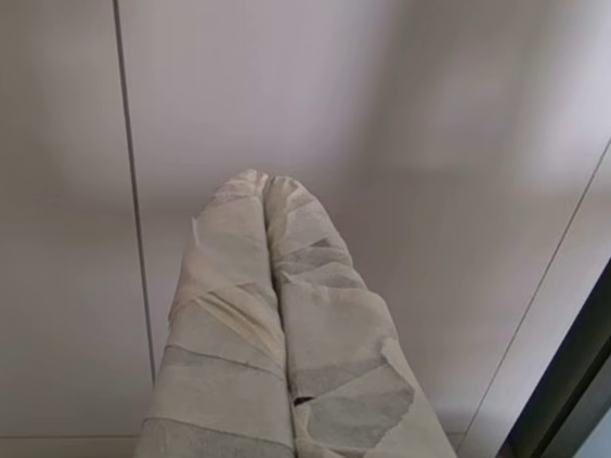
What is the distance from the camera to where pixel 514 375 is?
3.363 ft

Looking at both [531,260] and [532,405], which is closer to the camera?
[531,260]

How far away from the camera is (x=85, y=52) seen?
1.926ft

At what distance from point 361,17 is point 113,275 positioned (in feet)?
1.290

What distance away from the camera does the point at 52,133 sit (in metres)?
0.639

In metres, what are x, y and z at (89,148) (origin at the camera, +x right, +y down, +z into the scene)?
(-0.207, -0.077, 0.658)

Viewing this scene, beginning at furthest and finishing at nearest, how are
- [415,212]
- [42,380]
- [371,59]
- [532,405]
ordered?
[532,405]
[42,380]
[415,212]
[371,59]

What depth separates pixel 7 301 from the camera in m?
0.789

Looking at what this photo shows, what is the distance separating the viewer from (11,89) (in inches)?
23.57

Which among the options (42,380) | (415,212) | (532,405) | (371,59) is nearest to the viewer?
(371,59)

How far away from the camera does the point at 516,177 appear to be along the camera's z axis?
754 millimetres

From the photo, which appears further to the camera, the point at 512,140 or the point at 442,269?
the point at 442,269

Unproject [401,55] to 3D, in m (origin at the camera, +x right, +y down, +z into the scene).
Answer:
(0.080, -0.150, 0.633)

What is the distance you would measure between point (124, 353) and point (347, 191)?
37.3cm

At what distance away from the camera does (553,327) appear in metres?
0.952

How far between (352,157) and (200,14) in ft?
0.690

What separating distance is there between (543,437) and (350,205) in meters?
0.573

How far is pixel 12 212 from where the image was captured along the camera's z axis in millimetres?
697

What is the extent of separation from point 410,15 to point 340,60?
0.218 ft

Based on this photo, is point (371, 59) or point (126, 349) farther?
point (126, 349)

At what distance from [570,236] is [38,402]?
2.332 feet

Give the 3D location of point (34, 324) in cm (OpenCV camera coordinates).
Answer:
(-33.0, 11.5, 82.5)

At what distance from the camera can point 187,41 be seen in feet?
1.952
